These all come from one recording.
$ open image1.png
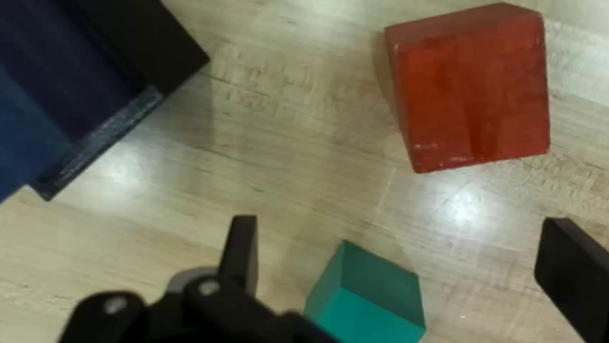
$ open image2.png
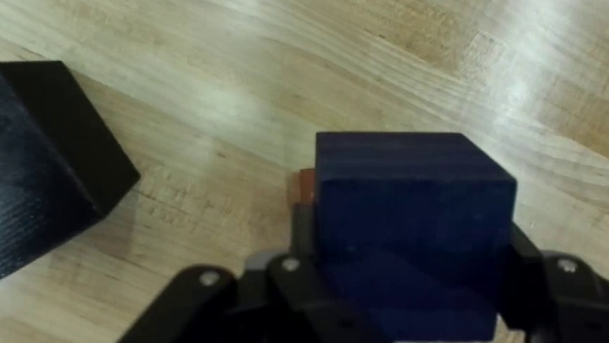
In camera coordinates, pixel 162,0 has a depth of 24 cm.
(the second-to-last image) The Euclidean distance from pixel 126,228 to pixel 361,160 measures 13 cm.
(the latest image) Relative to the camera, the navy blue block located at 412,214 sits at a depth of 13 cm.
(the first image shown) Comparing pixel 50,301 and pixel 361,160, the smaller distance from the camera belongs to pixel 361,160.
